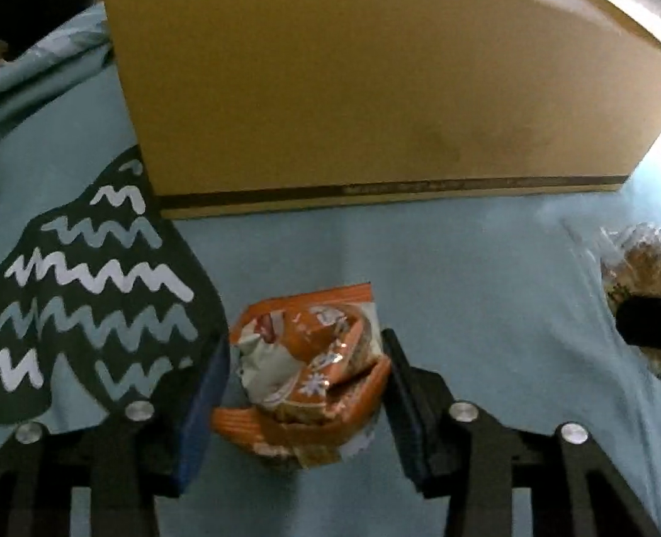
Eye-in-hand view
Which is farther from the spot the photo was taken from, pixel (x=11, y=298) or pixel (x=545, y=128)?
Answer: pixel (x=545, y=128)
Is pixel (x=208, y=503) more remote from the camera than pixel (x=96, y=185)? True or false?
Answer: False.
From where this photo was taken, how far away is pixel (x=313, y=23) (millimetres)? Digits only.
Answer: 106
Length of the straight line joining pixel (x=545, y=128) and pixel (x=208, y=503) (millimetres)? Digits only.
Answer: 224
What's the straight distance from pixel (x=96, y=185) over to pixel (x=11, y=298) (millimetres)? Digits only.
Answer: 77
Checking: how far is pixel (x=313, y=23) from pixel (x=379, y=213) (millimetres)? Digits only.
Answer: 106
Which is farther out, pixel (x=168, y=169) or pixel (x=379, y=213)?
Answer: pixel (x=379, y=213)
